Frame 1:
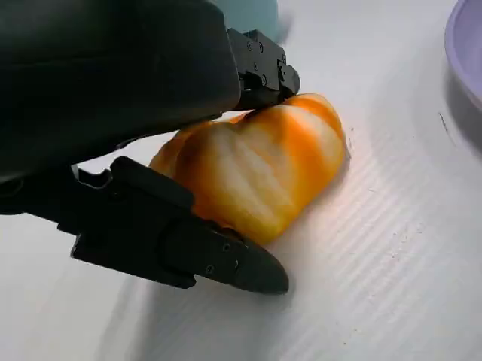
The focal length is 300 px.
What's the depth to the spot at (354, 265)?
4.6 in

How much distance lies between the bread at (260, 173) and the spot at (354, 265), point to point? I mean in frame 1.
2.1 in

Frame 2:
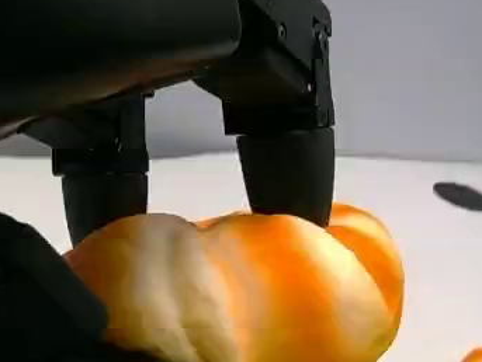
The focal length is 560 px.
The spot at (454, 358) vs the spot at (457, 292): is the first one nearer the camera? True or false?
true

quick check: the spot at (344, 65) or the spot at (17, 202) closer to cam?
the spot at (17, 202)

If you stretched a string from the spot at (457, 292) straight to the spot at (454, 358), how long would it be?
2.4 in

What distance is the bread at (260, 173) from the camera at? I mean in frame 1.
4.9 in

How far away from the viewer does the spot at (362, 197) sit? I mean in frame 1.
5.3 in

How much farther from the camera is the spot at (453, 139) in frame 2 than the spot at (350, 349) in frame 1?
15.6 in

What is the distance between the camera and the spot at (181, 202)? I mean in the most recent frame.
15.2 in

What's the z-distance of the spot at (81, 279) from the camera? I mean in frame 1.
7.7 in

